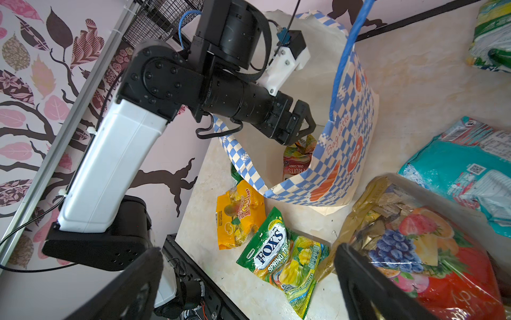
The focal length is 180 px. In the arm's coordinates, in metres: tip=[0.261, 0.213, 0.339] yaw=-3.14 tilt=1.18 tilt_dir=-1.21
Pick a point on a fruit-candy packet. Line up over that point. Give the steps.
Fruit-candy packet: at (240, 206)
Where the gripper would land: (378, 275)
Offset right in the picture: about -0.259 m
Offset up in the picture: about 0.147 m
Picture right, in the arm's axes = (cos(yaw), sin(yaw)) = (cos(-3.14), sin(-3.14)) = (-1.000, -0.002)
Picture up, in the arm's axes = (-sin(yaw), cos(yaw)) = (0.002, -1.000)
Move = offset right * picture right + offset up * picture up = -0.259 * (-1.000, -0.002) + 0.147 * (0.002, -1.000) = (0.259, -0.146) m
New position = tip + move = (0.261, 0.213) + (0.259, -0.146) = (0.520, 0.067) m
Distance to move = sqrt(0.259^2 + (-0.146)^2) = 0.297 m
Lined up before moving (within 0.02 m)? 0.297 >= 0.02, so no
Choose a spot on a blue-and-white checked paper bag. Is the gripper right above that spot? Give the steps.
Blue-and-white checked paper bag: at (339, 155)
Where the gripper would land: (378, 275)
Offset right in the picture: about 0.033 m (measured in the arm's xy plane; from this camera angle, the point appears left of the landing spot)
Offset up in the picture: about 0.110 m
Picture right, in the arm's axes = (cos(yaw), sin(yaw)) = (cos(-3.14), sin(-3.14)) = (-1.000, -0.002)
Picture up, in the arm's axes = (-sin(yaw), cos(yaw)) = (0.002, -1.000)
Move = offset right * picture right + offset up * picture up = 0.033 * (-1.000, -0.002) + 0.110 * (0.002, -1.000) = (-0.033, -0.110) m
New position = tip + move = (0.261, 0.213) + (-0.033, -0.110) = (0.228, 0.103) m
Distance to move = sqrt((-0.033)^2 + (-0.110)^2) = 0.115 m
Lined up (within 0.02 m)? 0.115 >= 0.02, so no
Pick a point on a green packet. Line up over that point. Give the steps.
Green packet: at (283, 257)
Where the gripper would land: (378, 275)
Offset right in the picture: about -0.161 m
Offset up in the picture: about 0.031 m
Picture right, in the arm's axes = (cos(yaw), sin(yaw)) = (cos(-3.14), sin(-3.14)) = (-1.000, -0.002)
Picture up, in the arm's axes = (-sin(yaw), cos(yaw)) = (0.002, -1.000)
Move = offset right * picture right + offset up * picture up = -0.161 * (-1.000, -0.002) + 0.031 * (0.002, -1.000) = (0.161, -0.031) m
New position = tip + move = (0.261, 0.213) + (0.161, -0.031) = (0.422, 0.182) m
Distance to move = sqrt(0.161^2 + (-0.031)^2) = 0.164 m
Lined up before moving (within 0.02 m)? 0.164 >= 0.02, so no
